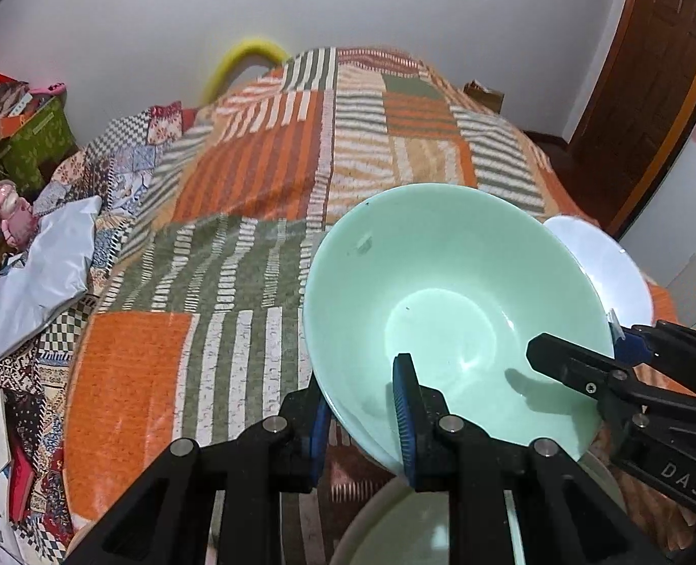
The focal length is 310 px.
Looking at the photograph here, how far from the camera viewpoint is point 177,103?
683mm

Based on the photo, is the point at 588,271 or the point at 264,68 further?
the point at 264,68

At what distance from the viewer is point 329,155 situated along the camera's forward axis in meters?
0.36

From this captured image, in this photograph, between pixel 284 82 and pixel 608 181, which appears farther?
pixel 608 181

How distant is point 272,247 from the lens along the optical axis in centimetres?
28.0

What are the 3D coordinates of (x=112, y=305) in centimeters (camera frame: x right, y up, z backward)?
(-22.5, -2.1, -23.4)

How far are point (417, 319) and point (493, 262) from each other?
54mm

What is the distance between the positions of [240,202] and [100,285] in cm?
36.2

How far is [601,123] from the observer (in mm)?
1356

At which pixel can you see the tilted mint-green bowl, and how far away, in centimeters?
[447, 304], 16.3 centimeters

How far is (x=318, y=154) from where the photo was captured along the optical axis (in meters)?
0.36

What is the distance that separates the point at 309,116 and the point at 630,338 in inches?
17.33

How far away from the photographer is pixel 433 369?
5.75 inches

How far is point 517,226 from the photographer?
0.15 meters

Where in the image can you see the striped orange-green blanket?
(243, 171)

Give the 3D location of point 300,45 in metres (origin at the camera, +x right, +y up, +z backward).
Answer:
(-0.228, 1.048, -1.085)

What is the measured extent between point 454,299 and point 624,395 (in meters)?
0.11

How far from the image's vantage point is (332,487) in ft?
0.50

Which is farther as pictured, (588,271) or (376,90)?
(376,90)
